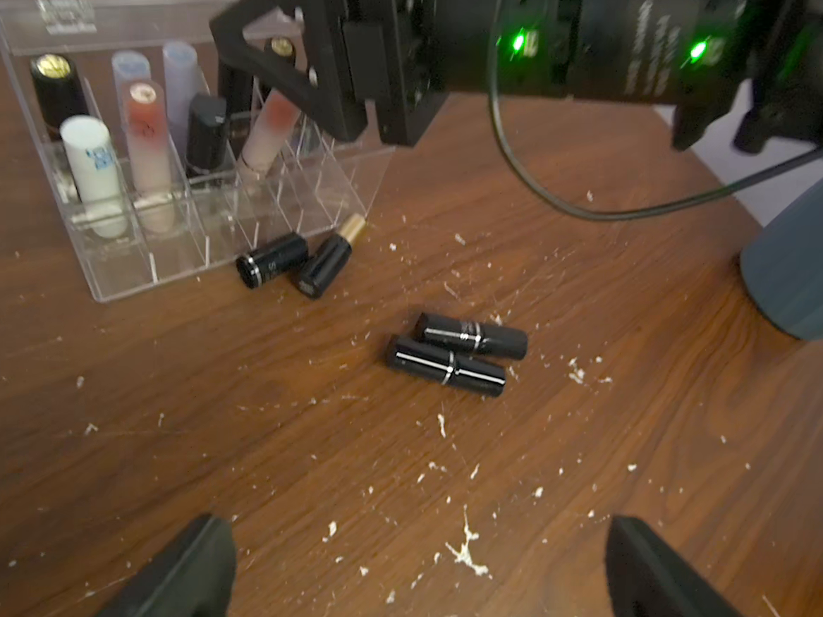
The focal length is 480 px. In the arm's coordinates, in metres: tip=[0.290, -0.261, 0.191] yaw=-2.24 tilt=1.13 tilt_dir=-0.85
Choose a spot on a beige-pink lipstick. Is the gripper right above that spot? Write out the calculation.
Beige-pink lipstick: pixel (268, 136)
Spot straight below the gripper: (287, 588)
Error right in the image ≈ -0.050 m
Error up in the image ≈ 0.178 m
Image right, in the arm's axes = (cos(yaw), sin(yaw)) = (cos(-2.24), sin(-2.24)) = (-0.620, -0.784)
Image up, in the arm's axes = (-sin(yaw), cos(yaw)) = (0.784, -0.620)
Move = error right × image right + error up × image up = -0.050 × (-0.620, -0.784) + 0.178 × (0.784, -0.620) = (0.171, -0.071) m
Goal = tip + move = (0.290, -0.261) + (0.171, -0.071) = (0.461, -0.332) m
Length of the move = √(0.171² + (-0.071)²) = 0.185 m
Lined up (within 0.02 m)? 0.185 ≥ 0.02, so no
